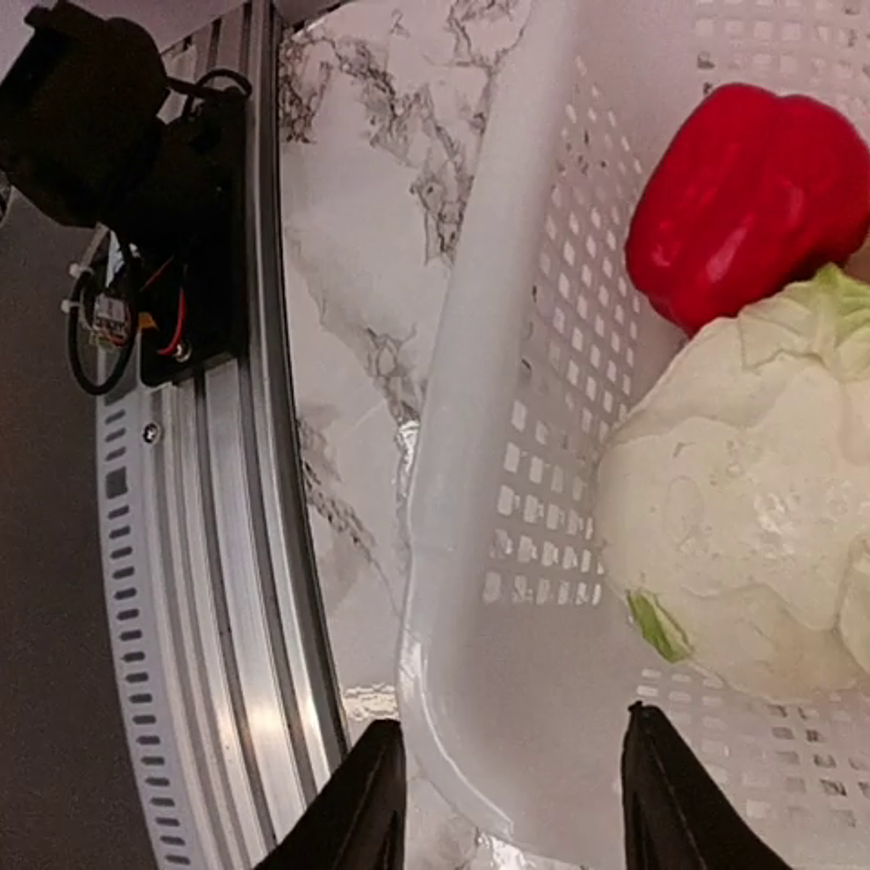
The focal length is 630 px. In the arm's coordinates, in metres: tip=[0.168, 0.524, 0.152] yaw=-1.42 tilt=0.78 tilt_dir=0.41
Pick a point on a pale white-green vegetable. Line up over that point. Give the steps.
Pale white-green vegetable: at (802, 517)
Where the gripper would land: (561, 700)
Gap right in the image: about 0.060 m
Gap up in the image: about 0.041 m
Image right, in the arm's axes = (cos(yaw), sin(yaw)) = (cos(-1.42), sin(-1.42)) = (0.150, -0.989)
Image up, in the arm's axes = (-sin(yaw), cos(yaw)) = (0.989, 0.150)
Move = gap right * image right + gap up * image up = 0.060 * (0.150, -0.989) + 0.041 * (0.989, 0.150) = (0.050, -0.053) m
Goal = tip + move = (0.168, 0.524) + (0.050, -0.053) = (0.218, 0.471) m
Length of the move = sqrt(0.050^2 + (-0.053)^2) = 0.073 m
Lined up before the move (within 0.02 m)? 0.073 >= 0.02, so no
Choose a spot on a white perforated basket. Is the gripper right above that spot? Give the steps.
White perforated basket: at (524, 660)
Where the gripper would land: (561, 700)
Gap right in the image: about -0.009 m
Gap up in the image: about 0.010 m
Image right, in the arm's axes = (cos(yaw), sin(yaw)) = (cos(-1.42), sin(-1.42)) = (0.150, -0.989)
Image up, in the arm's axes = (-sin(yaw), cos(yaw)) = (0.989, 0.150)
Move = gap right * image right + gap up * image up = -0.009 * (0.150, -0.989) + 0.010 * (0.989, 0.150) = (0.009, 0.010) m
Goal = tip + move = (0.168, 0.524) + (0.009, 0.010) = (0.177, 0.534) m
Length of the move = sqrt(0.009^2 + 0.010^2) = 0.013 m
Lined up (within 0.02 m)? 0.013 < 0.02, so yes
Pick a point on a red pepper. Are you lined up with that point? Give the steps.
Red pepper: at (758, 194)
Where the gripper would land: (561, 700)
Gap right in the image: about 0.065 m
Gap up in the image: about 0.134 m
Image right, in the arm's axes = (cos(yaw), sin(yaw)) = (cos(-1.42), sin(-1.42)) = (0.150, -0.989)
Image up, in the arm's axes = (-sin(yaw), cos(yaw)) = (0.989, 0.150)
Move = gap right * image right + gap up * image up = 0.065 * (0.150, -0.989) + 0.134 * (0.989, 0.150) = (0.142, -0.044) m
Goal = tip + move = (0.168, 0.524) + (0.142, -0.044) = (0.310, 0.480) m
Length of the move = sqrt(0.142^2 + (-0.044)^2) = 0.149 m
Lined up (within 0.02 m)? 0.149 >= 0.02, so no
